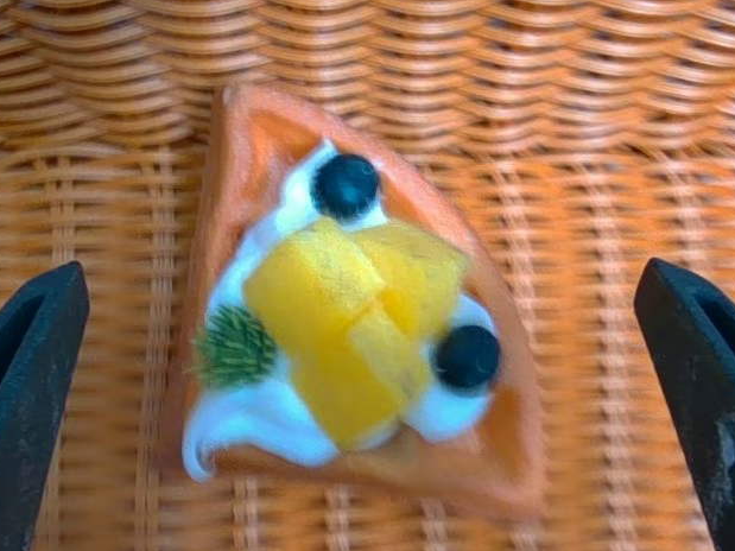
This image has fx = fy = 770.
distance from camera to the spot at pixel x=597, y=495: 8.0 inches
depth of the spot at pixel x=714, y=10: 6.9 inches
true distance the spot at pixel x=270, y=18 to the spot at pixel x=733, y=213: 5.4 inches
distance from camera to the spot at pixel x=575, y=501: 8.0 inches
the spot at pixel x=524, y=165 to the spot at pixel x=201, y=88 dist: 3.5 inches
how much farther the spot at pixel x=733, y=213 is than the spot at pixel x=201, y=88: 1.5 inches
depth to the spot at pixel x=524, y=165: 8.4 inches
